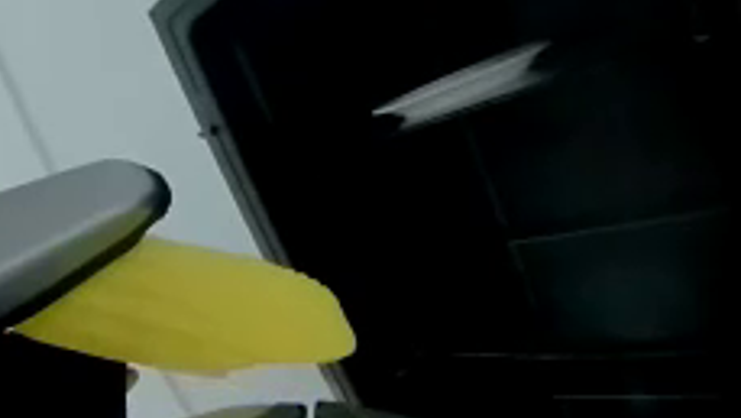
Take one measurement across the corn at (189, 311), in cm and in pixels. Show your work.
True span ~ 4.2 cm
Edges: (179, 375), (201, 247)
Apparent span = sqrt((201 - 179)**2 + (375 - 247)**2) = 130 px
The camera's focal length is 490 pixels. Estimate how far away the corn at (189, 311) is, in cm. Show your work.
Distance from the camera = focal length * true span / apparent span = 490 * 4.2 / 130 = 15.8 cm
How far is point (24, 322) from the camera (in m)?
0.13
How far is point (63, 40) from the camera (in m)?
0.70
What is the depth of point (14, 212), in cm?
13.7
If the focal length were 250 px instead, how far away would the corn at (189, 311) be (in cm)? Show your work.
Distance from the camera = focal length * true span / apparent span = 250 * 4.2 / 130 = 8.1 cm
